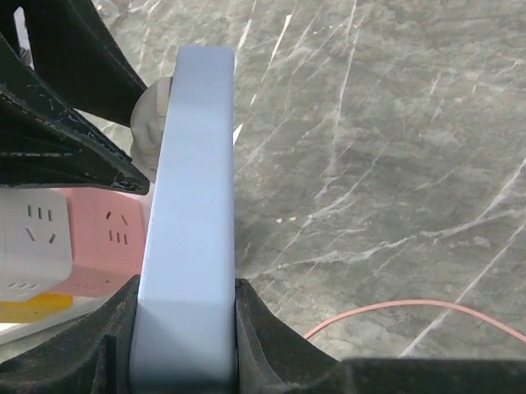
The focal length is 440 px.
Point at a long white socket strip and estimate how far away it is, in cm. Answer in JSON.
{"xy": [182, 366], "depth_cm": 10.7}
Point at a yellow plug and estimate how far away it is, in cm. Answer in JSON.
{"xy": [20, 313], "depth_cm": 32.7}
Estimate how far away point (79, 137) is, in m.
0.188
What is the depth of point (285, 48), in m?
0.377
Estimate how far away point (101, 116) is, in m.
0.236
